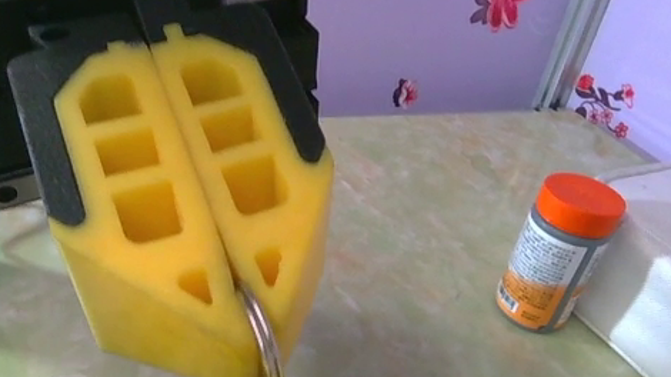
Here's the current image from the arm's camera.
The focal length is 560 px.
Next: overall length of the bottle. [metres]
That's around 0.116 m.
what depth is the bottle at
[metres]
It's 0.350 m away.
